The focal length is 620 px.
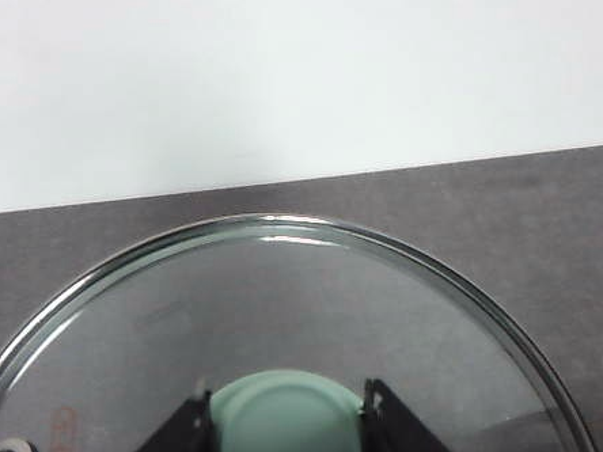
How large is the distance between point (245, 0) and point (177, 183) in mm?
177

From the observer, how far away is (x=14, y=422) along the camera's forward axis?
149mm

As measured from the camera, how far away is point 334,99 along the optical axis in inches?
19.70

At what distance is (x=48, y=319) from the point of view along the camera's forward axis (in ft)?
0.52

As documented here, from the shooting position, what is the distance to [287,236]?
0.18 metres

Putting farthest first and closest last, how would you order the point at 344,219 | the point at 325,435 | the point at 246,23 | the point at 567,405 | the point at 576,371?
the point at 344,219 → the point at 576,371 → the point at 246,23 → the point at 567,405 → the point at 325,435

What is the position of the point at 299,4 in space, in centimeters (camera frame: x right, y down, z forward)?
(-0.2, -14.9, 42.7)

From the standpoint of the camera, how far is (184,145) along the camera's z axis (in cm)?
50.1

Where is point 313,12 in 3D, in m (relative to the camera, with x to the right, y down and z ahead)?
(0.008, -0.146, 0.434)

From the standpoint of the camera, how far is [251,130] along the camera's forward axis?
0.51 m

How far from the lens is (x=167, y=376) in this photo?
0.570 feet

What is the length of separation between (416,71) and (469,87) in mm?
56

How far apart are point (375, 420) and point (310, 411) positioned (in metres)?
0.01

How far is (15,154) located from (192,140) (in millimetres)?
133

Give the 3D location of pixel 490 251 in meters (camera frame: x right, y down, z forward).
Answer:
(0.162, 0.022, 0.533)

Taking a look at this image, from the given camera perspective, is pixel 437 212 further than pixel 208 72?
Yes

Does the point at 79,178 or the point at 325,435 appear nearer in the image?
the point at 325,435

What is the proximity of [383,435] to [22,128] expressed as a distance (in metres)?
0.43

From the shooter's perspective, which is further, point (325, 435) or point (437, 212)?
point (437, 212)

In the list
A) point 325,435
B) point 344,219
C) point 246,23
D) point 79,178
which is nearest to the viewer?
point 325,435

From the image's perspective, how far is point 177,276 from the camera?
0.17 metres

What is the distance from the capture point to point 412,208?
21.84 inches

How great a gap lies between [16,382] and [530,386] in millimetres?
131
